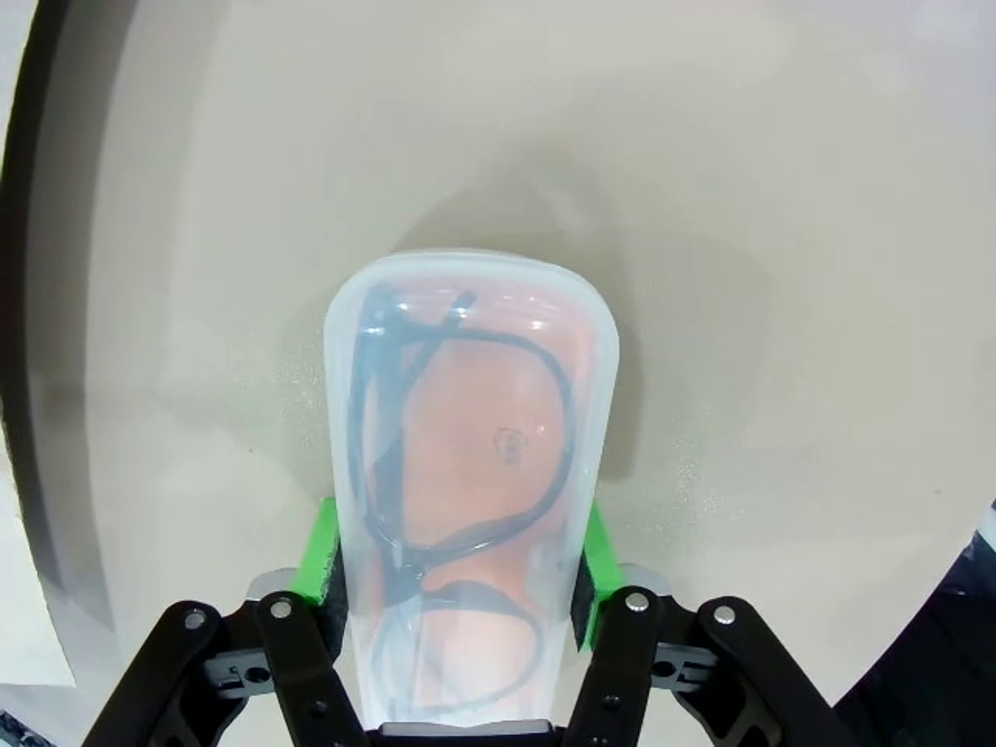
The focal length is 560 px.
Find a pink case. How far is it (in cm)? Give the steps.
Location: (469, 452)
Opposite edges: (336, 489), (593, 489)
Apparent size = 593 - 336 = 257 px
Actual size ≈ 5.9 cm
Distance from the camera = focal length · actual size / apparent size = 560 · 5.9 / 257 = 12.9 cm
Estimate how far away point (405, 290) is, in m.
0.12
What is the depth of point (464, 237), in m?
0.13
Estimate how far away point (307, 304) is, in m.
0.14
